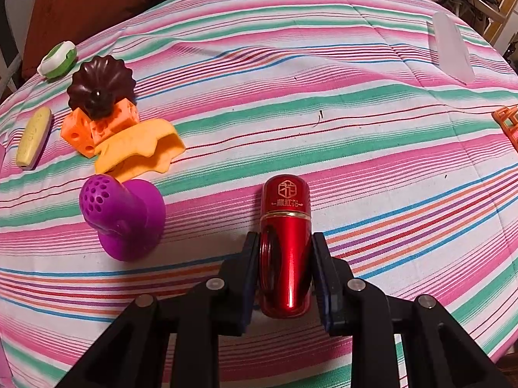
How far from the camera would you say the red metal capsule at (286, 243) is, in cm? Approx. 10.6 centimeters
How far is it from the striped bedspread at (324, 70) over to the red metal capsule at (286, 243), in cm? Approx. 15.1 centimeters
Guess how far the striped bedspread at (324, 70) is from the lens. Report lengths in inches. Approx. 7.4 inches
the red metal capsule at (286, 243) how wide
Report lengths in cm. Approx. 2.4 centimeters
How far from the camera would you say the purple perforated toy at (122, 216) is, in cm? Approx. 10.5 centimeters
